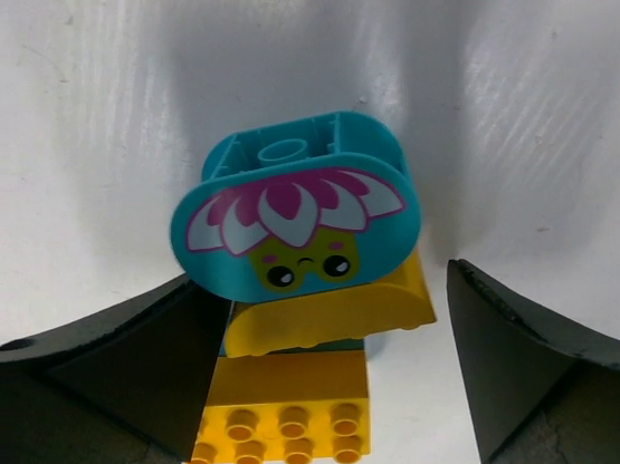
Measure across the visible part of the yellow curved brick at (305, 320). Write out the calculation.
True size ≈ 5.6 cm
Edge pixels: (224, 344), (425, 285)
Size in the image = √((425 - 224)² + (344 - 285)²) = 209 px
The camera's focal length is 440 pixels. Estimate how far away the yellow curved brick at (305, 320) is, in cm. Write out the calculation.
Depth = focal length × true size / size in the image = 440 × 5.6 / 209 = 11.8 cm
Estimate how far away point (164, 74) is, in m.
0.115
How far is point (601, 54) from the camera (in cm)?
11.7
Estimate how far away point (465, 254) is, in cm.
15.1
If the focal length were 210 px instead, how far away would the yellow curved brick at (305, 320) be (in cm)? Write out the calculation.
Depth = focal length × true size / size in the image = 210 × 5.6 / 209 = 5.6 cm
